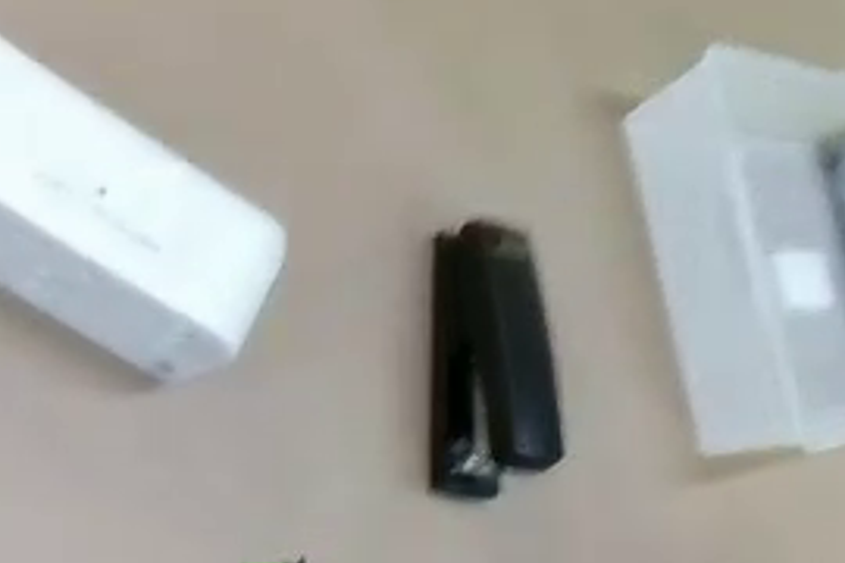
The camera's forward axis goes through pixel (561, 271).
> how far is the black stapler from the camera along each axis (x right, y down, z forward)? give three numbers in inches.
(-1.1, 1.4, 18.3)
